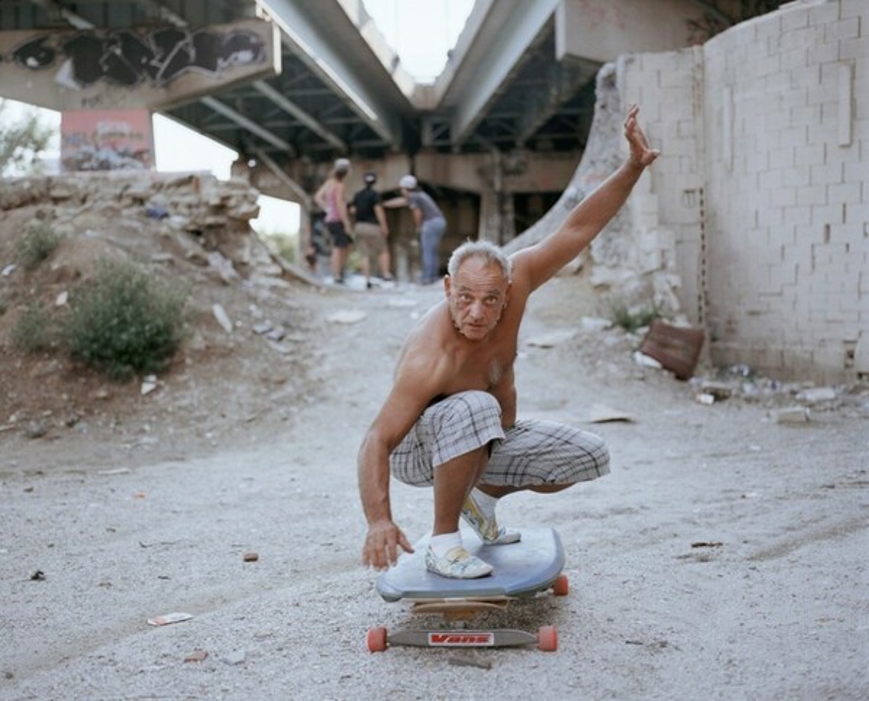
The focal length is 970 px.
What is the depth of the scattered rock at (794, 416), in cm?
792.2
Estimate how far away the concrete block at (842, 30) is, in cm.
876.6
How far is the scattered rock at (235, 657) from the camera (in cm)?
304.5
